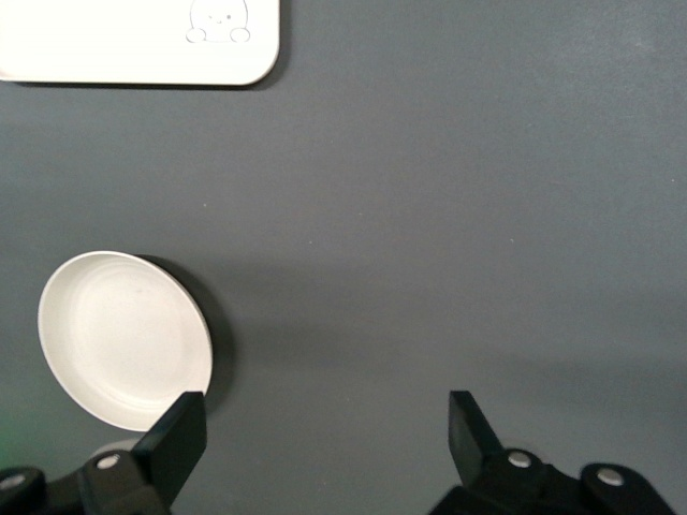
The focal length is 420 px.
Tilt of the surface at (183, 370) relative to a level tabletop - 8 deg
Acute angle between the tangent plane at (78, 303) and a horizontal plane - 17 deg
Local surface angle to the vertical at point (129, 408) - 64 deg
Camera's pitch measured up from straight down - 18 deg
